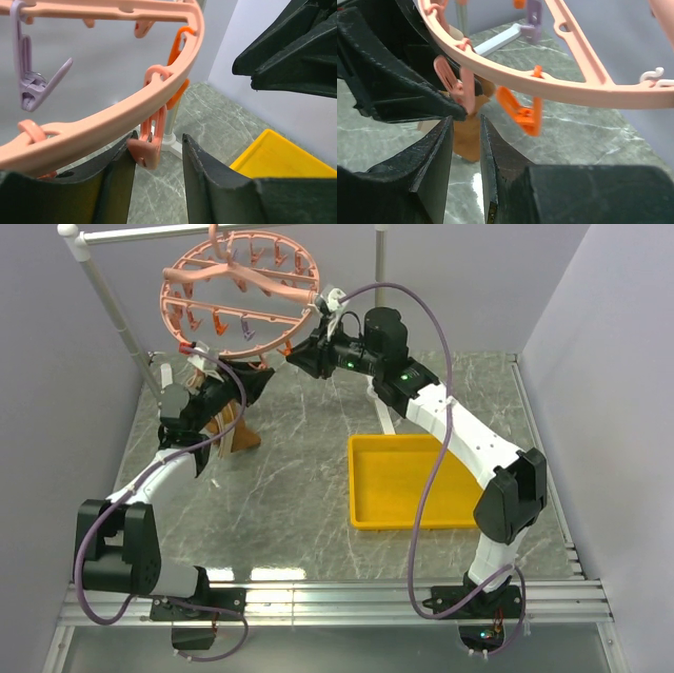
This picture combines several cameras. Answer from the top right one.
- Could you work out how far sideways the hand has to go to line up with the pink clip at x=457, y=87 in cm? Reply in plain English.
- Roughly 1.0 centimeters left.
- Along the gripper's axis, how far is the cloth at x=468, y=139 ahead of the jaws in cm? Reply in plain English.
- 16.1 centimeters in the pointing direction.
- From the tips of the fingers, how far forward along the approach axis is the pink clip at x=457, y=87 in cm? Reply in plain English.
- Approximately 5.8 centimeters.
